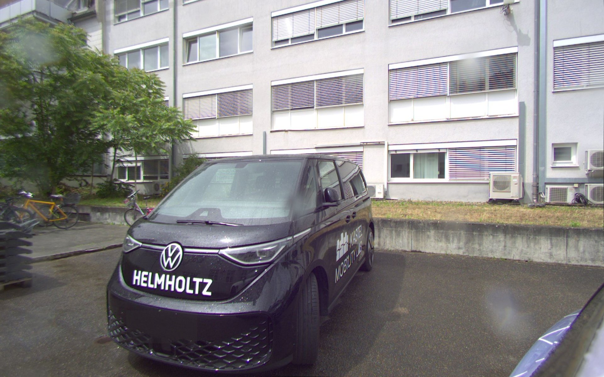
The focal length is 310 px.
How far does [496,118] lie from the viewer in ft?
35.5

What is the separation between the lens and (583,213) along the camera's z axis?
24.1 ft

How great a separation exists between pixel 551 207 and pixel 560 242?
4.49 m

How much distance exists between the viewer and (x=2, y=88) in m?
11.0

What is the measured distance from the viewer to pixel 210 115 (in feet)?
51.7

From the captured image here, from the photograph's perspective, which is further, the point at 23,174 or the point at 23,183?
the point at 23,183

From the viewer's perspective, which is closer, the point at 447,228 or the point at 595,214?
the point at 447,228

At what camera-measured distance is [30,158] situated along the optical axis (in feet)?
43.7

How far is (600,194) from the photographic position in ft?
30.7

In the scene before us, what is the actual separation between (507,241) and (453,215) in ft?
4.37

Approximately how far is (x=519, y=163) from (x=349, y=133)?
5998 mm

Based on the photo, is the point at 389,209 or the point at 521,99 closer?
the point at 389,209

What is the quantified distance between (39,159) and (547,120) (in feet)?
60.3

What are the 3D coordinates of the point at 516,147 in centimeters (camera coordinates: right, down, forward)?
(749, -124, 1072)

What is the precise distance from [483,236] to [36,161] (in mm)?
15154

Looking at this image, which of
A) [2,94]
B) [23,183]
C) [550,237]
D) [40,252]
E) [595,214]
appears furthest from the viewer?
[23,183]

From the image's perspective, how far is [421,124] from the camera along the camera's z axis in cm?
1180

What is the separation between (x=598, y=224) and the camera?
5815 mm

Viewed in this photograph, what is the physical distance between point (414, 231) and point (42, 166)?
1373 cm

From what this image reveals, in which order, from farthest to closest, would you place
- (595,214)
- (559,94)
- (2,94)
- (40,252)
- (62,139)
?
(62,139) → (2,94) → (559,94) → (595,214) → (40,252)

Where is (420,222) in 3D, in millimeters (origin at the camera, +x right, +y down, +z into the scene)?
(2646, 786, 6735)

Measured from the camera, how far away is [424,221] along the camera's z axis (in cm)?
669

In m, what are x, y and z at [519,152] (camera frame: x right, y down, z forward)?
(7.54, -1.07, 10.61)
